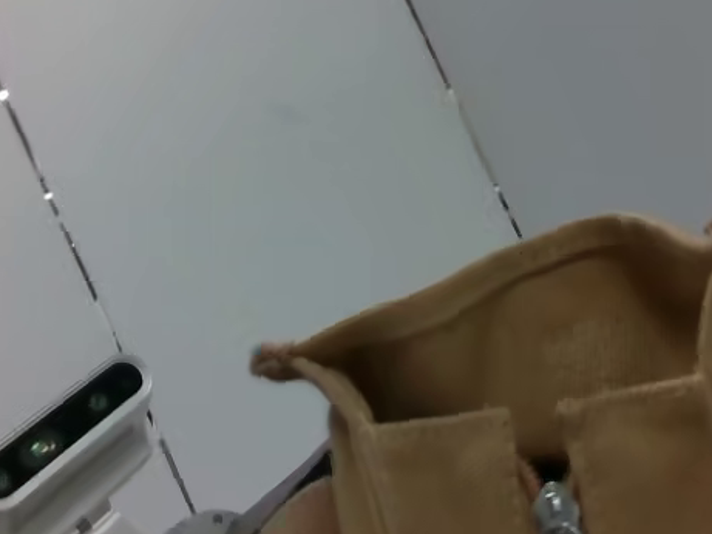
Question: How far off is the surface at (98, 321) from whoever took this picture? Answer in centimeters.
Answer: 84.4 centimeters

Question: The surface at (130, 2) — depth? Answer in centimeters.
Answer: 89.5 centimeters

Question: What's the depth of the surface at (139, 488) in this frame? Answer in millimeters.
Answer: 841 millimeters

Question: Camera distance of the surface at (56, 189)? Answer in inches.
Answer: 33.4 inches

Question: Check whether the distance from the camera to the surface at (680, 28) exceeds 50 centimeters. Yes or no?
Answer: yes

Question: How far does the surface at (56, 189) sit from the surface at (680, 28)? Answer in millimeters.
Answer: 548 millimeters

